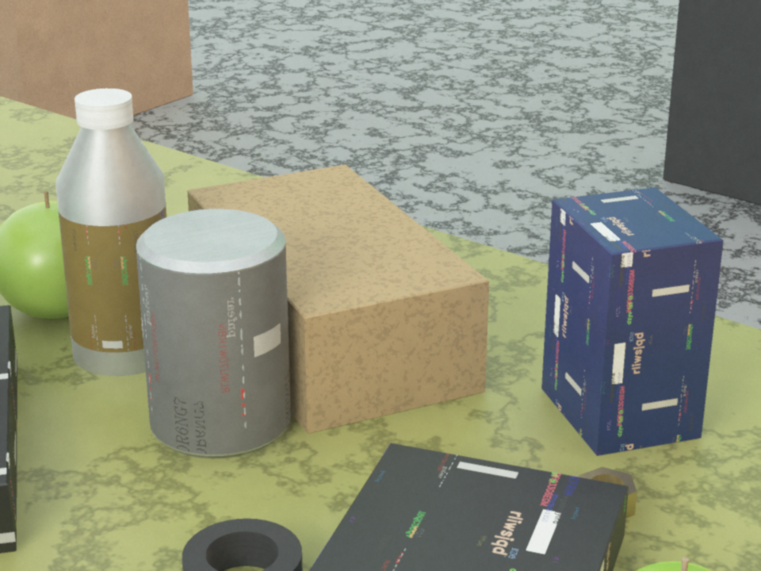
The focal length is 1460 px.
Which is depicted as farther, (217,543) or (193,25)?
(193,25)

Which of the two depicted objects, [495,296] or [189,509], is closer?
[189,509]

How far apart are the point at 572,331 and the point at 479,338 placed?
0.06 meters

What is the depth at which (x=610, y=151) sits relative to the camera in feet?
10.76

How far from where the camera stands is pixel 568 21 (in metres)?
4.27

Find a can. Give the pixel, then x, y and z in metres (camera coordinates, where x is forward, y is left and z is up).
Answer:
(215,331), at (0.708, 0.080, -0.022)

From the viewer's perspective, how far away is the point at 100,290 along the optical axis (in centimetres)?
79.9

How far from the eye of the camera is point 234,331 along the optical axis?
71.1 centimetres

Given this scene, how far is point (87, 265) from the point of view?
79.4cm

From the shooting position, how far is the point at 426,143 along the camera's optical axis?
3329 millimetres

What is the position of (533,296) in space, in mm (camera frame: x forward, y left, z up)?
(915, -96, -7)

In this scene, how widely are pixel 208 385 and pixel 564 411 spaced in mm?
193

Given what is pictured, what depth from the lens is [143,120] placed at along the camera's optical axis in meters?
3.47

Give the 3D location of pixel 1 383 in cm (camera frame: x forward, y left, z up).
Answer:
(73.8, 19.1, -4.9)

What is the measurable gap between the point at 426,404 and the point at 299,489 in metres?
0.10

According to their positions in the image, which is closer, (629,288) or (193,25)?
(629,288)

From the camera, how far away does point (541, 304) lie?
0.90 m

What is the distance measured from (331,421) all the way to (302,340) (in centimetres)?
5.1
